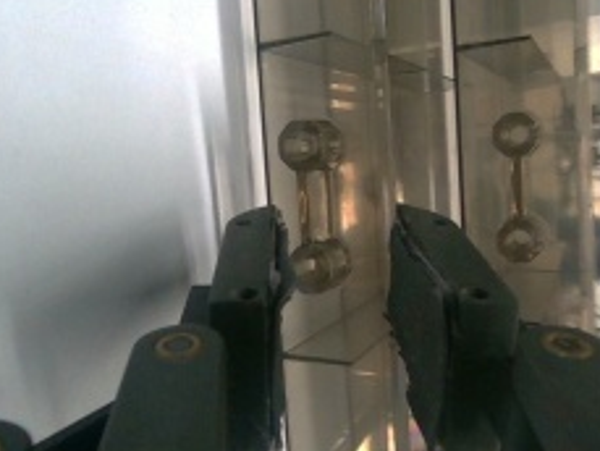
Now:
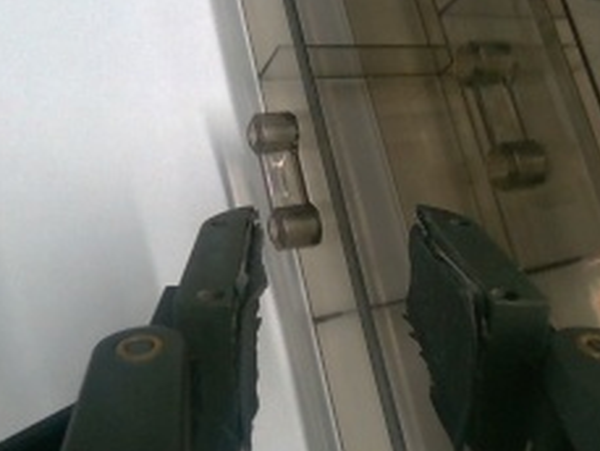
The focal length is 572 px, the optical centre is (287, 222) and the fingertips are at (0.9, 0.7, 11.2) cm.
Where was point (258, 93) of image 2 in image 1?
[246, 64]
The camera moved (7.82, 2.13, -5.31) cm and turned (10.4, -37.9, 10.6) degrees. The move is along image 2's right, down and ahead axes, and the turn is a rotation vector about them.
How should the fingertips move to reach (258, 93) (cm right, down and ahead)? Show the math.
Match in image 1: (246, 64)
Lens distortion: small
Without the rotation = (246, 64) rotated by (-10.4, 37.9, -10.6) degrees = (636, 129)
Parallax in x = 636 - 258 = 378 px
Pixels from centre = 636 - 287 = 349 px
Depth = (focal length * move right - pixels from centre * move ahead) / parallax = (572 * 7.82 - 349 * (-5.31)) / 378 = (4473.04 - (-1853.19)) / 378 = 6326.23 / 378 = 16.7 cm
Right of the camera = (x - centre x) * depth / focal length = (258 - 287) * 16.7 / 572 = -0.8 cm
Down from the camera = (y - centre y) * depth / focal length = (93 - 222) * 16.7 / 572 = -3.8 cm
Offset = (right, down, depth) - fingertips = (-0.8, -3.8, 16.7) - (0.9, 0.7, 11.2) = (-1.7, -4.5, 5.5) cm
Would the fingertips close on that exact spot? no
